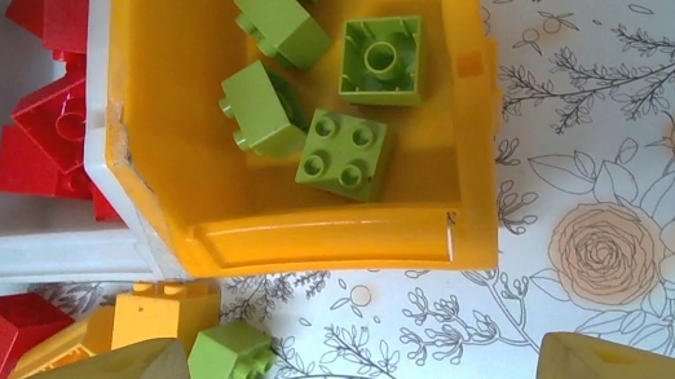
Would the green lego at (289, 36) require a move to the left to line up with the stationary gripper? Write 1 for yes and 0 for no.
0
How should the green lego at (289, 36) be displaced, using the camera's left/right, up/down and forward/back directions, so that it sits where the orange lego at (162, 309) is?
0.052m left, 0.110m down and 0.003m forward
